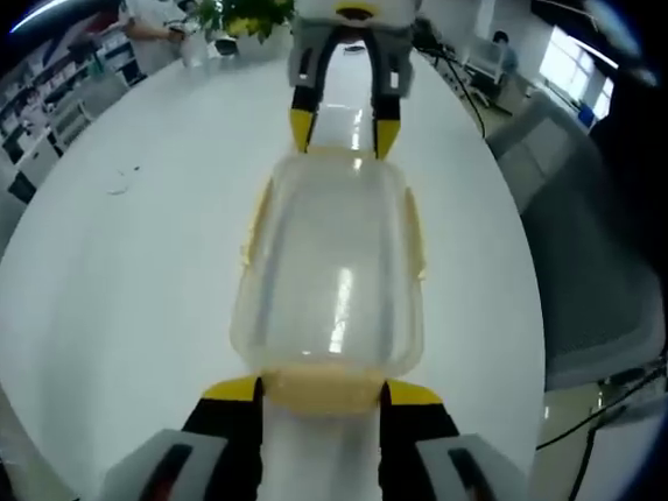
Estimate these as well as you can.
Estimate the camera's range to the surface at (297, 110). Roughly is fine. The camera is separated from the surface at (297, 110) by 18 cm.
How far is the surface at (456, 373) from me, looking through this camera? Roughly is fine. Seen from the camera, the surface at (456, 373) lies at a depth of 18 cm.
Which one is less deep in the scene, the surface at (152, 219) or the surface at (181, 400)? Comparing the surface at (152, 219) and the surface at (181, 400), the smaller distance from the camera belongs to the surface at (181, 400).
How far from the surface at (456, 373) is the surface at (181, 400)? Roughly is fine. The surface at (456, 373) lies at a distance from the surface at (181, 400) of about 24 cm.
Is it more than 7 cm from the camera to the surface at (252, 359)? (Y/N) Y.
